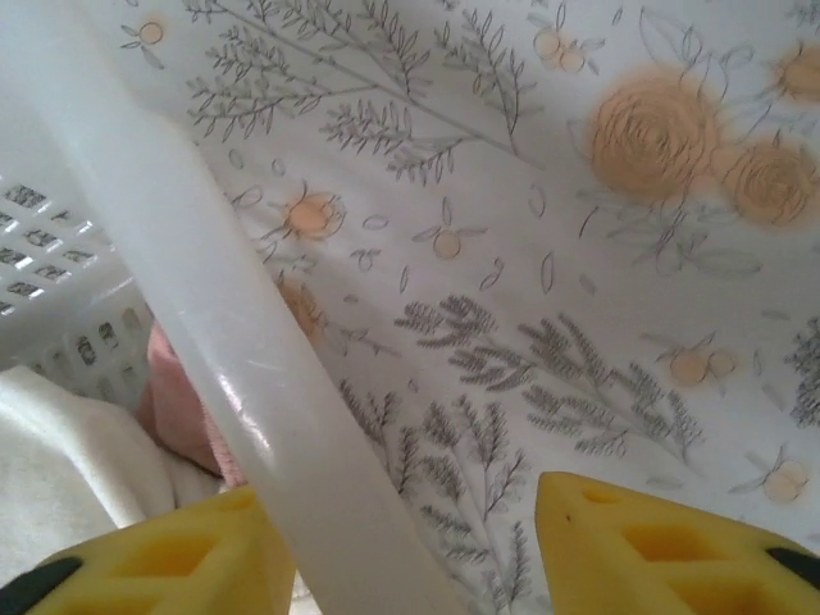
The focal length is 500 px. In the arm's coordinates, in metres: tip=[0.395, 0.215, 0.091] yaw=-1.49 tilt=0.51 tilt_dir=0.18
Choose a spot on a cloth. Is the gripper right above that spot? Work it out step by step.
Cloth: pixel (83, 474)
Spot straight below the gripper: (420, 497)
Offset right in the image ≈ -0.120 m
Offset up in the image ≈ -0.014 m (measured in the arm's xy plane; from this camera angle, the point appears above the landing spot)
Image right, in the arm's axes = (cos(yaw), sin(yaw)) = (cos(-1.49), sin(-1.49)) = (0.081, -0.997)
Image up, in the arm's axes = (-sin(yaw), cos(yaw)) = (0.997, 0.081)
Move = offset right × image right + offset up × image up = -0.120 × (0.081, -0.997) + (-0.014) × (0.997, 0.081) = (-0.024, 0.119) m
Target = tip + move = (0.395, 0.215) + (-0.024, 0.119) = (0.371, 0.334) m
Distance to move = √((-0.024)² + 0.119²) = 0.121 m
Lined up (within 0.02 m)? 0.121 ≥ 0.02, so no
